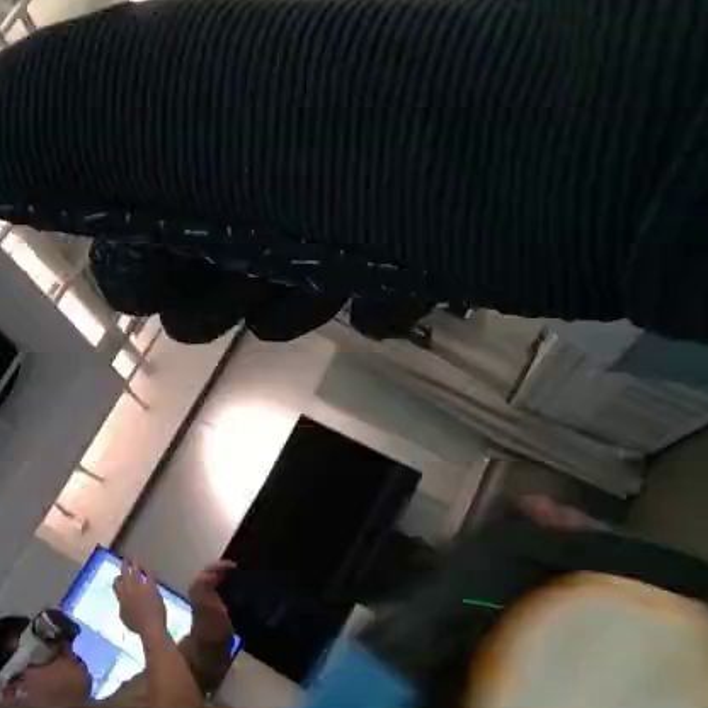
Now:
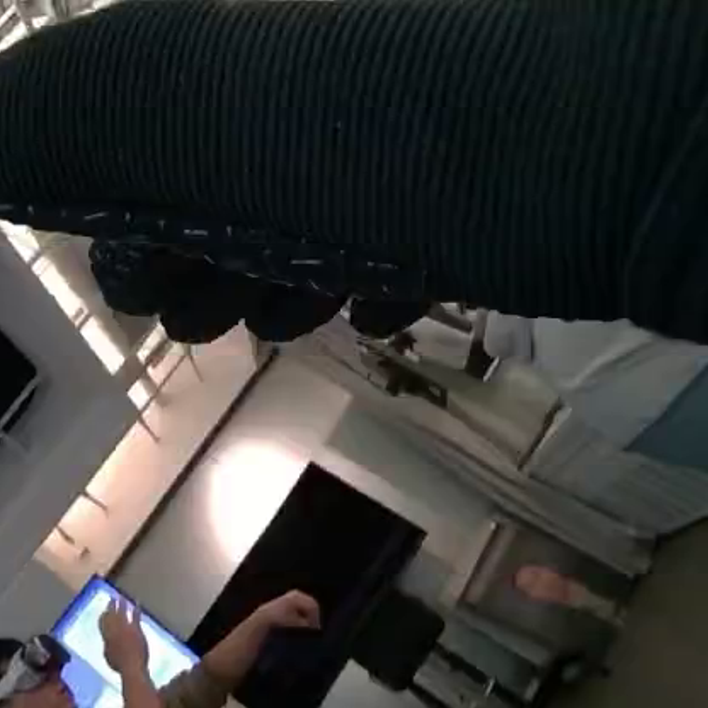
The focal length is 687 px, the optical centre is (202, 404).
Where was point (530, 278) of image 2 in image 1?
on the gripper
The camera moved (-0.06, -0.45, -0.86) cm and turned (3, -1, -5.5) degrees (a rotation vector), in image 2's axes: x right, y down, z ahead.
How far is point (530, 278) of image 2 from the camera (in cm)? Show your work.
Same point in image 1: it moves with the camera, so can't triangulate
Estimated depth: about 6.3 cm
